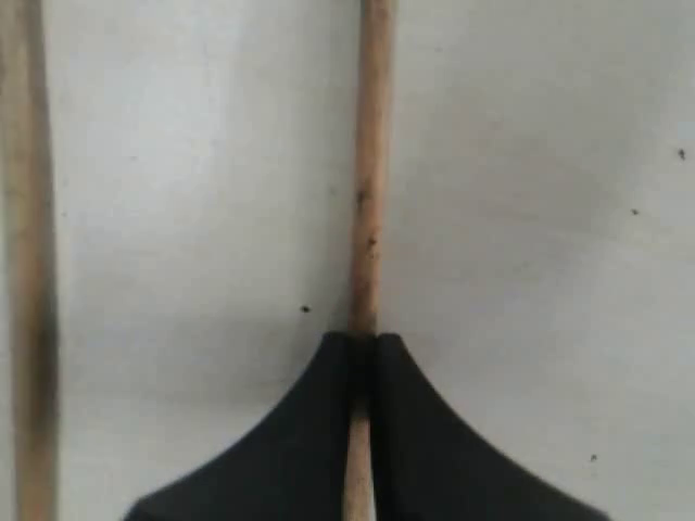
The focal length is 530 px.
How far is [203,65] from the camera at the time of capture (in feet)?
0.33

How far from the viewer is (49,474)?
12.7 centimetres

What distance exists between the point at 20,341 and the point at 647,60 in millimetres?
140

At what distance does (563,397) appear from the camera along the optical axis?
0.421ft

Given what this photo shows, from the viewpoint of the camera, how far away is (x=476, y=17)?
0.10 metres

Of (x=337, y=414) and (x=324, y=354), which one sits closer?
(x=337, y=414)

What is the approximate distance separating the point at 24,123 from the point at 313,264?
0.06m

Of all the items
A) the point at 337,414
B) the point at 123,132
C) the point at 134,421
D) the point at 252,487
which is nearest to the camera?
the point at 252,487

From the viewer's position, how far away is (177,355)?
119 mm

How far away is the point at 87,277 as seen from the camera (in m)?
0.11

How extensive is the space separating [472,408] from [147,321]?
0.254 ft

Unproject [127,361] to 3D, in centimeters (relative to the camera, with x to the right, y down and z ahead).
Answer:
(-4.8, 2.7, 11.9)

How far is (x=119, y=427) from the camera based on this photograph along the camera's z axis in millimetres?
124

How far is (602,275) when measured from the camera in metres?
0.12

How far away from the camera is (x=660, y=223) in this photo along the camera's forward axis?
0.378 feet

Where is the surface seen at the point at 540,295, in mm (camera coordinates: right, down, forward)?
(43, 13, 119)

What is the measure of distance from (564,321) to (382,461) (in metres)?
0.06

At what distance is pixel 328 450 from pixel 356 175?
0.182ft

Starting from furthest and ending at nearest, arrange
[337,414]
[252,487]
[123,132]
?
1. [123,132]
2. [337,414]
3. [252,487]

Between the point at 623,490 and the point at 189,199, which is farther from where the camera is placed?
the point at 623,490

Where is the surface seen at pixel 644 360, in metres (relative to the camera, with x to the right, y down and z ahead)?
(0.069, 0.028, 0.126)

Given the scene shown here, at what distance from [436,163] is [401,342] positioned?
0.123 feet
